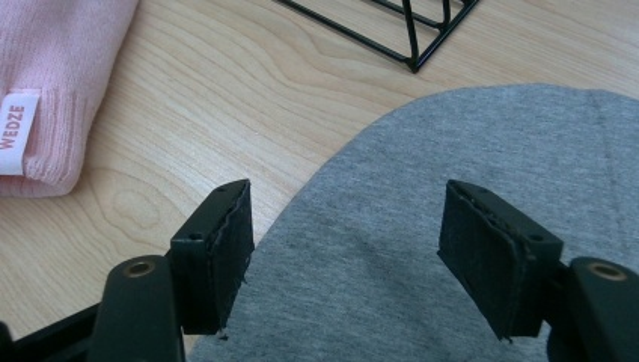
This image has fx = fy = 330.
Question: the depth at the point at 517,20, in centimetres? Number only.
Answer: 18.6

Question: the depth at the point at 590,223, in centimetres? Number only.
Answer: 12.7

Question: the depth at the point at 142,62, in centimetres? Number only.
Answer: 17.8

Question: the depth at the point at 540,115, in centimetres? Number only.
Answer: 14.9

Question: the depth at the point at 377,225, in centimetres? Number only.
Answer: 12.8

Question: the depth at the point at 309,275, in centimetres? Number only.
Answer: 12.0

